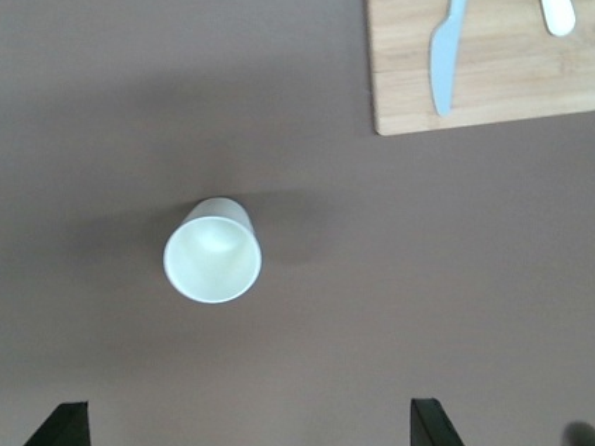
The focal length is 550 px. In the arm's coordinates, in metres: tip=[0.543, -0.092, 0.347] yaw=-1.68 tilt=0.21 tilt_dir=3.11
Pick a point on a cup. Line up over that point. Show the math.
Cup: pixel (213, 253)
Where the gripper would land: (263, 154)
Offset right in the picture ~ -0.048 m
Offset up in the picture ~ -0.091 m
Picture right, in the arm's axes = (cos(yaw), sin(yaw)) = (cos(-1.68), sin(-1.68)) = (-0.109, -0.994)
Picture up, in the arm's axes = (-sin(yaw), cos(yaw)) = (0.994, -0.109)
Move = offset right * picture right + offset up * picture up = -0.048 * (-0.109, -0.994) + (-0.091) * (0.994, -0.109) = (-0.085, 0.058) m
Target = tip + move = (0.543, -0.092) + (-0.085, 0.058) = (0.458, -0.034) m
Distance to move = sqrt((-0.085)**2 + 0.058**2) = 0.103 m
Lined up before moving (within 0.02 m)? 0.103 >= 0.02, so no
